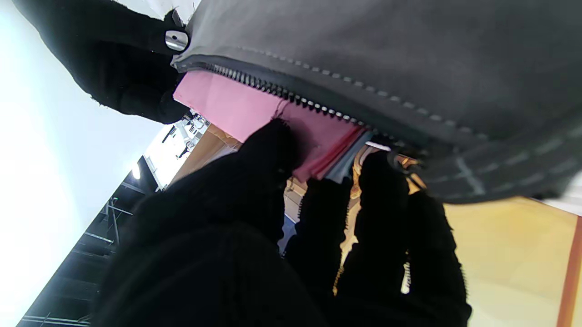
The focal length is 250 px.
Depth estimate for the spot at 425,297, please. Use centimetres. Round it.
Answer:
10
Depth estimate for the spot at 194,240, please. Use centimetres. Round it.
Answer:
6
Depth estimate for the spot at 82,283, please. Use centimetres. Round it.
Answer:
238
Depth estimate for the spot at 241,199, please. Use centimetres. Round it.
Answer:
7
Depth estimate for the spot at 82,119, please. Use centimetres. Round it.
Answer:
91
